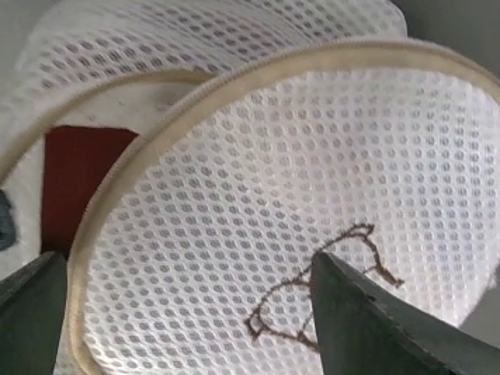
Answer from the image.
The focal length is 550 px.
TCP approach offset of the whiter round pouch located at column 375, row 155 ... 3.3 cm
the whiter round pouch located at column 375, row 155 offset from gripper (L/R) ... Right 5.6 cm
